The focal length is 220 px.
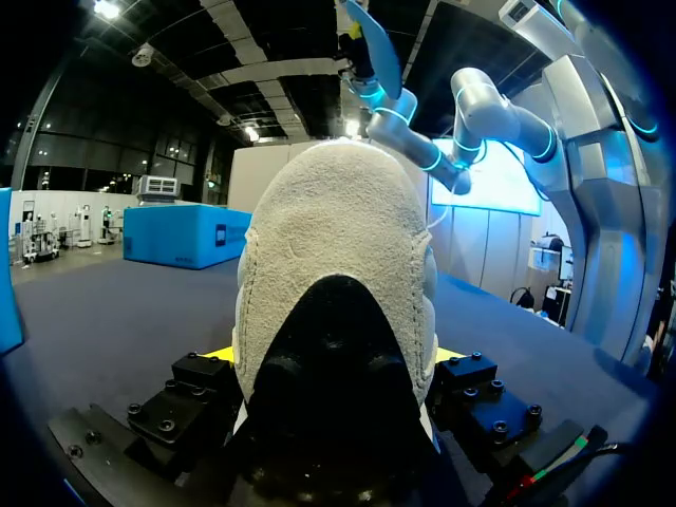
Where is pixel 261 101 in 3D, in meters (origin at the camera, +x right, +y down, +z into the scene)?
(-2.012, -4.219, 4.687)

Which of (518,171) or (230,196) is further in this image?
(230,196)

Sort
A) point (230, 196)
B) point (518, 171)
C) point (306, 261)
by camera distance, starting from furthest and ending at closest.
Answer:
point (230, 196) → point (518, 171) → point (306, 261)

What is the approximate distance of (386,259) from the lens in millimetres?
66

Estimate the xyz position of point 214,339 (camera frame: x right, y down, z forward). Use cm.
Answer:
(-11.0, 7.4, 17.2)

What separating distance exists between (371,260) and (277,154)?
9.295 feet

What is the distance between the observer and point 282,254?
0.218 ft

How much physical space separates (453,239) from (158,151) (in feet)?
21.327

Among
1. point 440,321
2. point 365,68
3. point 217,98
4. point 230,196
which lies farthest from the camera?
point 217,98

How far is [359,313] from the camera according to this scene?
0.056 m

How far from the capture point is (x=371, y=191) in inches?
2.77

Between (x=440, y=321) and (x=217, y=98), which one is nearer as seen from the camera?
(x=440, y=321)

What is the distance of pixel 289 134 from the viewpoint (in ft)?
19.263

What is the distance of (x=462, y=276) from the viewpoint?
2.147 metres

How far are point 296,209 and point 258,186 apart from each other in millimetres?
2817

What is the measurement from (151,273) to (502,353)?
22.63 inches

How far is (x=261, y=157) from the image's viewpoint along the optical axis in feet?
8.246

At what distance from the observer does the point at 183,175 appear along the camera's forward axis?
4.841 metres

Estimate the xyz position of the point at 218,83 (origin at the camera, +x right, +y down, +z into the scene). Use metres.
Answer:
(-2.862, -4.236, 3.587)

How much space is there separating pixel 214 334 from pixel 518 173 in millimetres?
2169

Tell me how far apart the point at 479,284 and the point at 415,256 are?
2.630m

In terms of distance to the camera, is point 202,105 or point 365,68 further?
point 202,105

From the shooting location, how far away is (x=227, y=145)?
5.815 metres
